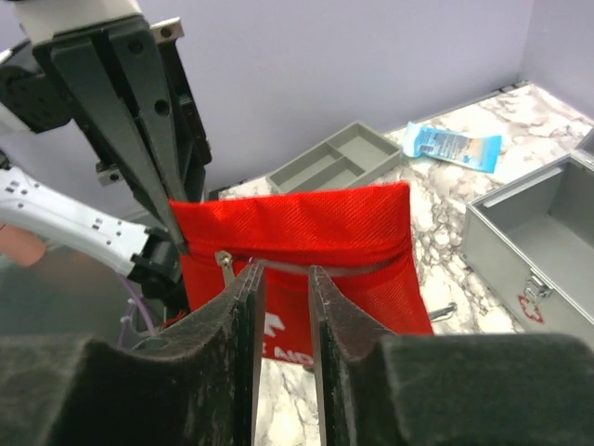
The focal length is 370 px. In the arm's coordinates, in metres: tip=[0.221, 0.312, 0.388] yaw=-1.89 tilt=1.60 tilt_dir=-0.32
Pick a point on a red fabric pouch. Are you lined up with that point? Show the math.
Red fabric pouch: at (349, 231)
Where the gripper would land if lowered straight down: (304, 314)
Offset right in the picture ≈ 0.028 m
Offset up in the picture ≈ 0.010 m
Picture right, in the arm's axes = (cos(yaw), sin(yaw)) = (cos(-1.89), sin(-1.89)) = (-0.314, -0.949)
Picture up, in the arm's axes = (-sin(yaw), cos(yaw)) = (0.949, -0.314)
Move = offset right × picture right + offset up × picture up = 0.028 × (-0.314, -0.949) + 0.010 × (0.949, -0.314) = (0.001, -0.030) m
New position = tip + move = (0.221, 0.312) + (0.001, -0.030) = (0.222, 0.282) m
Length of the move = √(0.001² + (-0.030)²) = 0.030 m
Lined up (within 0.02 m)? 0.030 ≥ 0.02, so no
